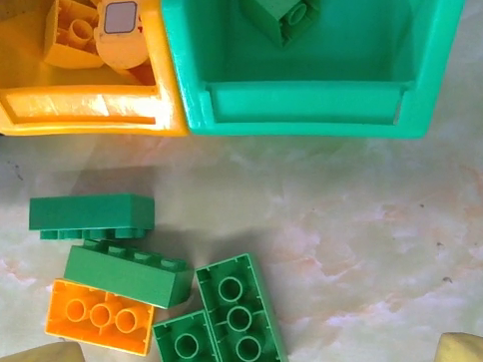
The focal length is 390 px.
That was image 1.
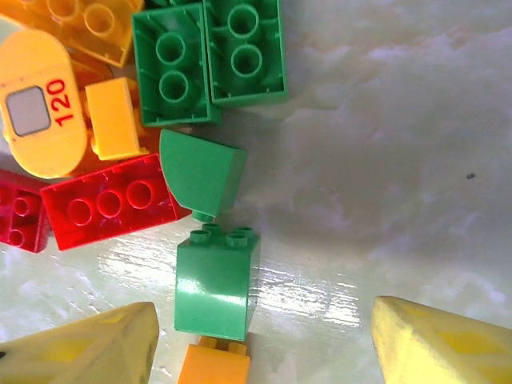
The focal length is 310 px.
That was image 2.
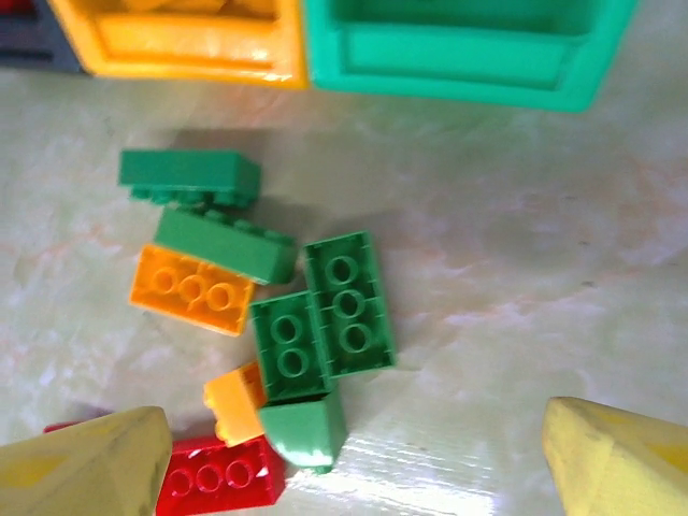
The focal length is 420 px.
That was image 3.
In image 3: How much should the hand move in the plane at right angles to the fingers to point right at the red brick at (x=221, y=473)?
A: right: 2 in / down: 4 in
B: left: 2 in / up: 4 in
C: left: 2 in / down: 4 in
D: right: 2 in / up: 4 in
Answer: C
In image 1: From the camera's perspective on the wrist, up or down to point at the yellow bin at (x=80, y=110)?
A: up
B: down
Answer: A
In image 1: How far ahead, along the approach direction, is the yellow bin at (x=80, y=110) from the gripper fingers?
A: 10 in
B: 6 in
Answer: B
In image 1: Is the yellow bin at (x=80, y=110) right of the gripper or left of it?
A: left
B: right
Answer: A
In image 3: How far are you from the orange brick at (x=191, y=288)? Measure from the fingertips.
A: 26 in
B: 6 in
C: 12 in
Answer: B
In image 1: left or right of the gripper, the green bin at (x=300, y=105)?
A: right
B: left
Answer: A
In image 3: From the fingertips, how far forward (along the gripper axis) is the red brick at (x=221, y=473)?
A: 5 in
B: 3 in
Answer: B
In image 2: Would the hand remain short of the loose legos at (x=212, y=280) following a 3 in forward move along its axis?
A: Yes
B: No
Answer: B
